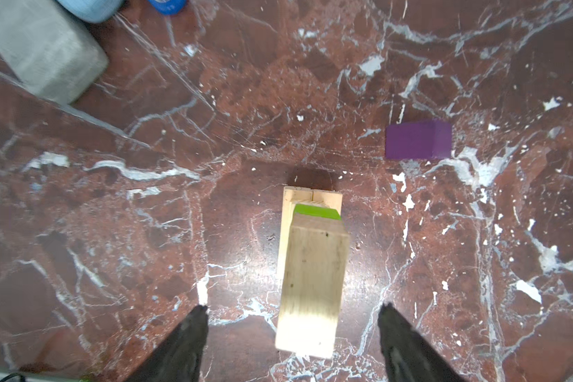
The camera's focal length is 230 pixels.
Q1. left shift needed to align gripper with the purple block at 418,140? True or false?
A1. false

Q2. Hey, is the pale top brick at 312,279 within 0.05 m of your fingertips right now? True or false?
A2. true

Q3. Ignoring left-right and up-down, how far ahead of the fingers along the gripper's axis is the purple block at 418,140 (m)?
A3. Approximately 0.127 m.

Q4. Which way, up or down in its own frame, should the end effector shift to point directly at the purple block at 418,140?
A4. Up.

